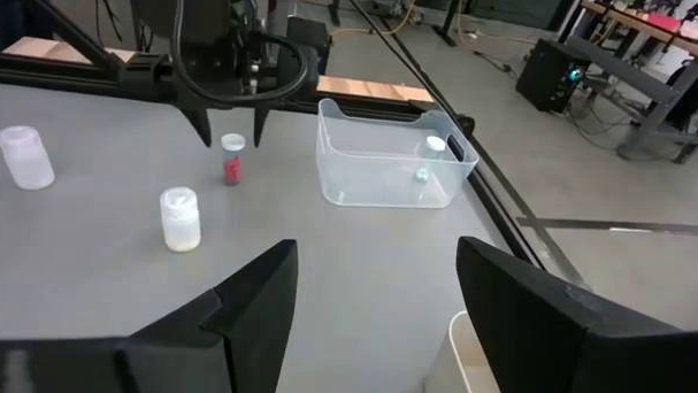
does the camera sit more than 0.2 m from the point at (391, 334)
yes

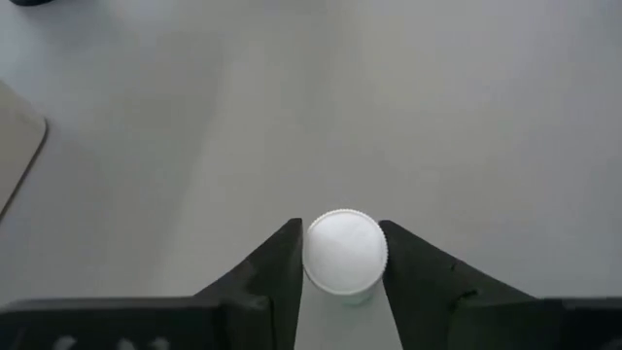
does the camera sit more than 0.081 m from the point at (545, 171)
yes

